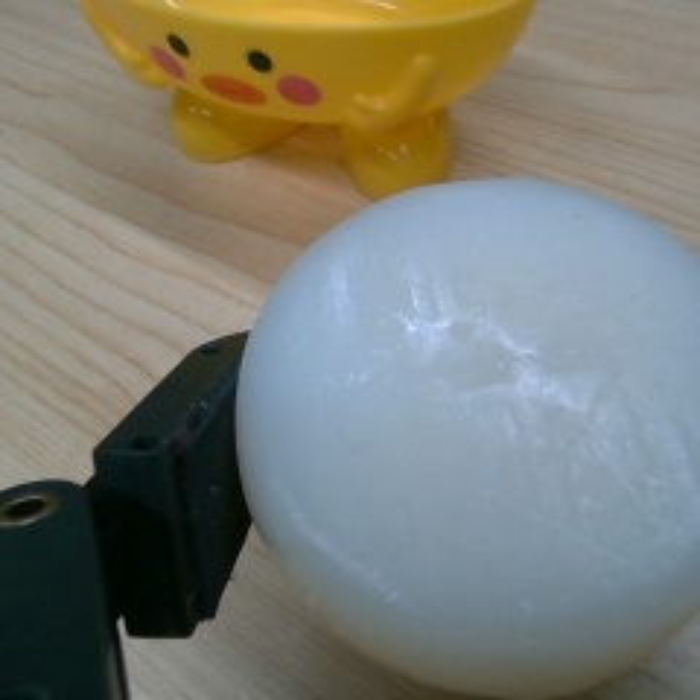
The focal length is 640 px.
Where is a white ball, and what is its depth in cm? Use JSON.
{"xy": [506, 409], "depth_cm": 6.8}
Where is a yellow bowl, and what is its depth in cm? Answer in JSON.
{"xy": [275, 65], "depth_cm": 13.6}
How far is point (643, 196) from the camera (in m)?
0.177
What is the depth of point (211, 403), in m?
0.077
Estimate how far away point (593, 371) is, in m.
0.069
